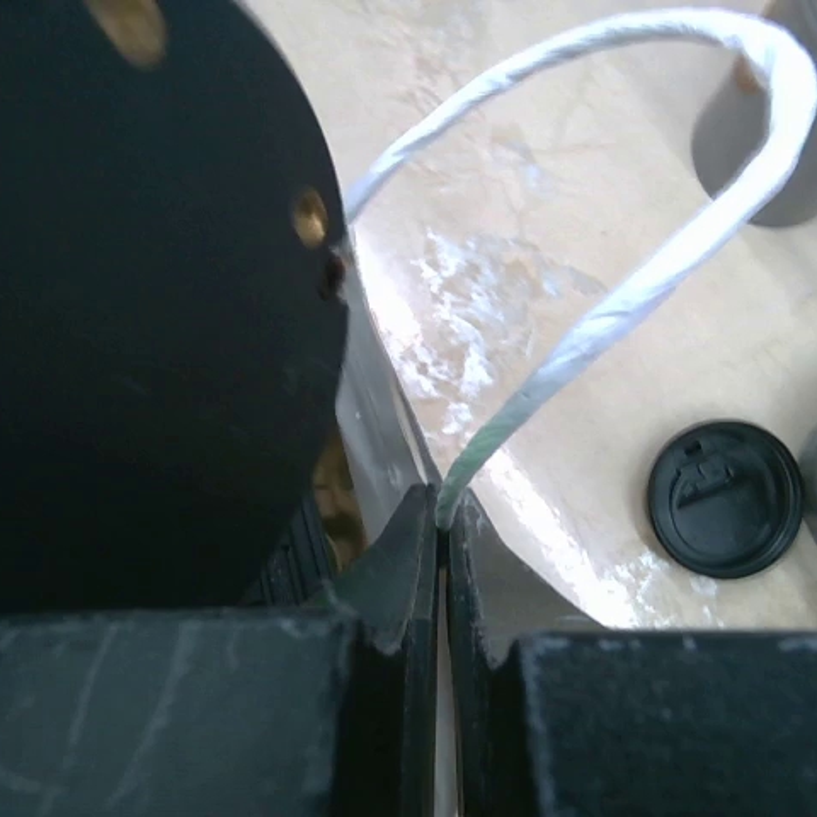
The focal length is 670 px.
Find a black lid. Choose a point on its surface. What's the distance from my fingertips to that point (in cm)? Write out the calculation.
Where the fingertips would meet: pixel (444, 499), depth ≈ 14.9 cm
Black lid: pixel (727, 477), depth ≈ 39.4 cm
Ahead = object depth − fingertip depth = 39.4 − 14.9 = 24.5 cm
Right of the fingertips ≈ 16.5 cm
Down from the fingertips ≈ 1.7 cm
Straight-line distance = √(ahead² + right² + down²) = √(24.5² + 16.5² + 1.7²) = 29.6 cm
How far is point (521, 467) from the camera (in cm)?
40.5
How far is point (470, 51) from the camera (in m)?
0.445
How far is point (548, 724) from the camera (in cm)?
3.3
